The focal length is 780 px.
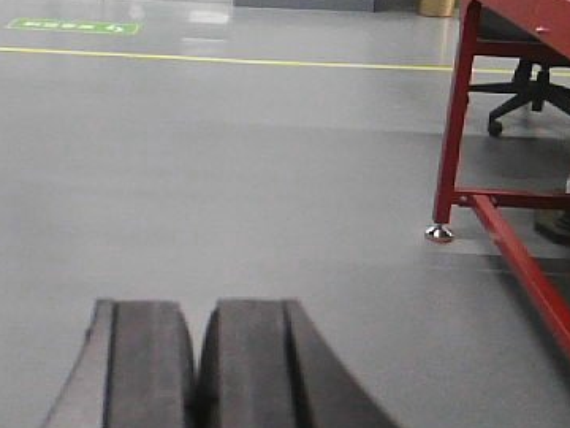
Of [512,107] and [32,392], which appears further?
[512,107]

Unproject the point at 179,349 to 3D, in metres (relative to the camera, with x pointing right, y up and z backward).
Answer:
(-0.014, -0.018, -0.105)

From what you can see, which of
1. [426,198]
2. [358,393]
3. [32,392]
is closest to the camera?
[358,393]

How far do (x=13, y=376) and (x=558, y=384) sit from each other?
1110 mm

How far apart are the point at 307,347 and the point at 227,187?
2.378 m

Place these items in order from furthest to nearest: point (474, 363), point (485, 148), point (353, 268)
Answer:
point (485, 148), point (353, 268), point (474, 363)

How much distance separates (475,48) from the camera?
6.899ft

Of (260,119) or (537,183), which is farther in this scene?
(260,119)

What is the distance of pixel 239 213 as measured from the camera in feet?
7.608

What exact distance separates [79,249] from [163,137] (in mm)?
880

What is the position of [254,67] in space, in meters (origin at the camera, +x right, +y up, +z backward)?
(-0.145, 0.721, -3.797)

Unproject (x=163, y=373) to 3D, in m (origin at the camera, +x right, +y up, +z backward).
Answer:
(-0.015, -0.020, -0.099)

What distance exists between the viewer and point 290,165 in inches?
104.97

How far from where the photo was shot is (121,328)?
107mm

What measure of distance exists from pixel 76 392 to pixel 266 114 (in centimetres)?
307.5

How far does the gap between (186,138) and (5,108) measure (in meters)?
0.772

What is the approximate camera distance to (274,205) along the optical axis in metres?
2.381

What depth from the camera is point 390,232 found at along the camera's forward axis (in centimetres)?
227.9

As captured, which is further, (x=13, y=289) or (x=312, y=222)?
(x=312, y=222)

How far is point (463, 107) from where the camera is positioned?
2.157 meters

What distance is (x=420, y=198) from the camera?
8.213 feet

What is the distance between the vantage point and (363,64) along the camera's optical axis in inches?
154.55

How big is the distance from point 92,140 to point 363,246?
1.124 m
